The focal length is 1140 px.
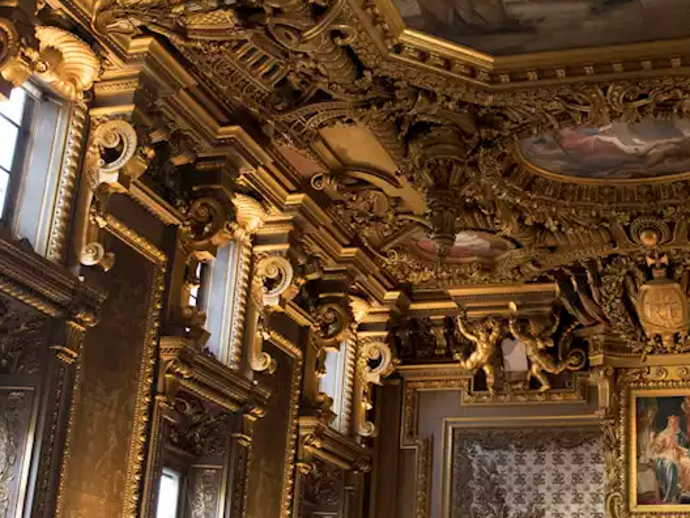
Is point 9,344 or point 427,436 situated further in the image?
point 427,436

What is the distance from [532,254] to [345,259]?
9.11 ft

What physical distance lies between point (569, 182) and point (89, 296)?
659 centimetres

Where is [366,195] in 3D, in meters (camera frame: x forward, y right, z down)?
(15.40, 0.31, -0.84)

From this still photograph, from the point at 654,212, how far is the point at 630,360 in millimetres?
4066

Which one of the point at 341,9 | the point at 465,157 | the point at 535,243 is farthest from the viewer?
the point at 535,243

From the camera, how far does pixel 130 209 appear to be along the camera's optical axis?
41.9 ft

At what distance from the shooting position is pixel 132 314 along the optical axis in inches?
496

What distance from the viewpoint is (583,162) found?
1429 centimetres

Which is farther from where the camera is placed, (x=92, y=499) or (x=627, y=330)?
(x=627, y=330)

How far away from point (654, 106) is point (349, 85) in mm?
3290

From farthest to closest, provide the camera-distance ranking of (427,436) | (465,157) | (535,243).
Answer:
(427,436)
(535,243)
(465,157)

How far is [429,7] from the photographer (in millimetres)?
11190

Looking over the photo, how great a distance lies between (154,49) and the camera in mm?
11675

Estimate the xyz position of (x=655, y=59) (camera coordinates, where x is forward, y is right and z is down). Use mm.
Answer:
(11478, 3167, -2040)

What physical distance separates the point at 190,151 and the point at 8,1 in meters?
3.37

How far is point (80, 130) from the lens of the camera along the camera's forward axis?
11.7 metres

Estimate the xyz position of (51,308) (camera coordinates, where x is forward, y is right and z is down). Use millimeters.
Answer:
(10656, -2618, 455)

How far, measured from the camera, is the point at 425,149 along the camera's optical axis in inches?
515

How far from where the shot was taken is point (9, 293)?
10.2m

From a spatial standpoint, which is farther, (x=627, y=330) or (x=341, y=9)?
(x=627, y=330)

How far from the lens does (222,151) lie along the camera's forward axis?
13.5 metres

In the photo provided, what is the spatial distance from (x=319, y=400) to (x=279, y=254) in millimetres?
2786
